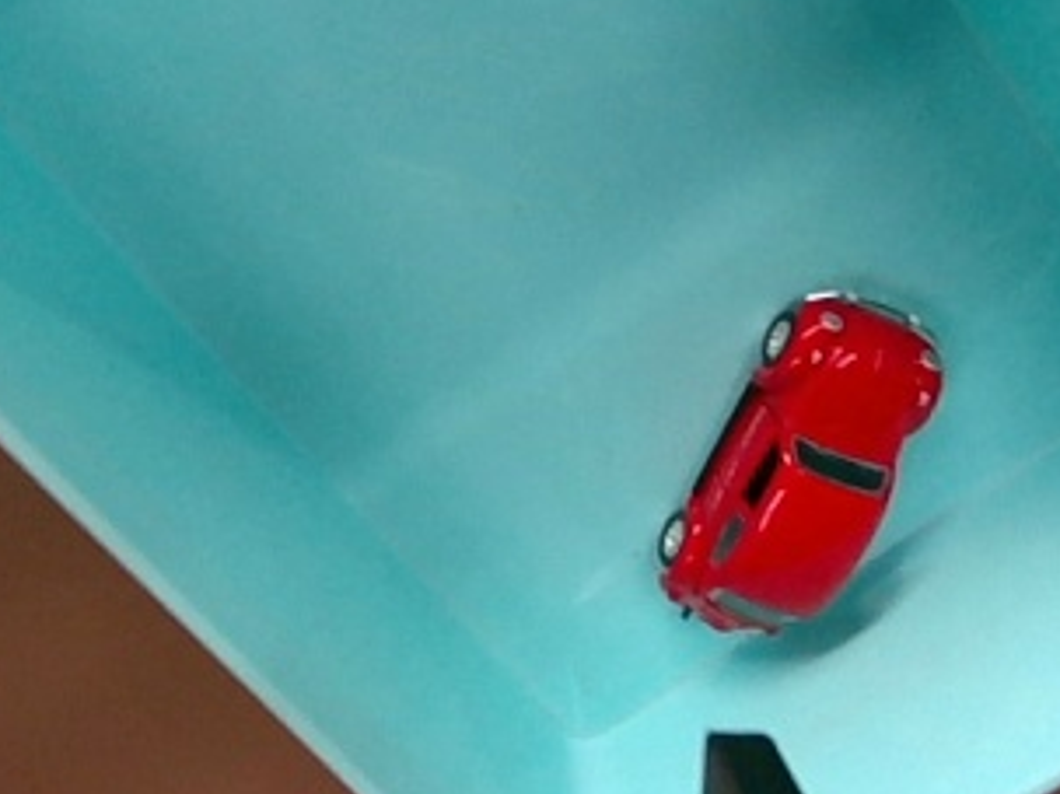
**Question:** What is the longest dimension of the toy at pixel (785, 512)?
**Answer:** 10.0 cm

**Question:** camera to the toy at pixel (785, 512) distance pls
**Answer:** 35.7 cm

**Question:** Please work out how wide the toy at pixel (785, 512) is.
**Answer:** 4.5 cm

